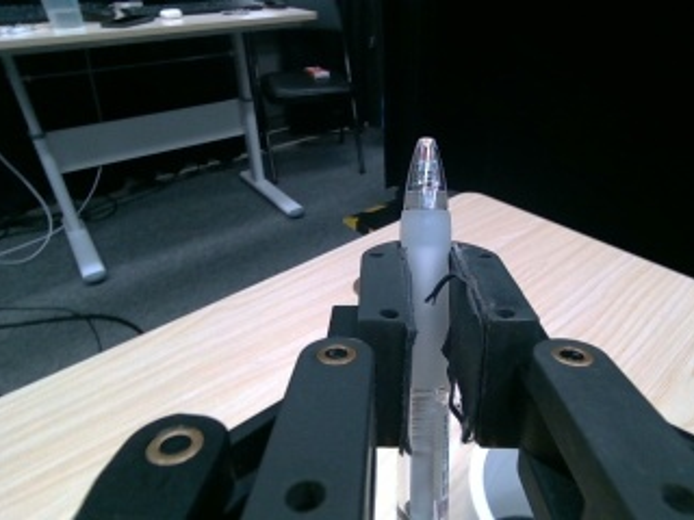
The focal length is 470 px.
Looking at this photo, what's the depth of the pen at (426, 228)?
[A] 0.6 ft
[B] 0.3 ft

B

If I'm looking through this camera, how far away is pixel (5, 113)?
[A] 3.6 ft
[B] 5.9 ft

B

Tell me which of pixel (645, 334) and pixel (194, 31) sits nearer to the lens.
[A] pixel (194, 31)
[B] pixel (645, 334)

B

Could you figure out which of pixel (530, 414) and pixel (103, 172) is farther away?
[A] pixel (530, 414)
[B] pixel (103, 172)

B

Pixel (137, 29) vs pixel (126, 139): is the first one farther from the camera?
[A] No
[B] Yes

A

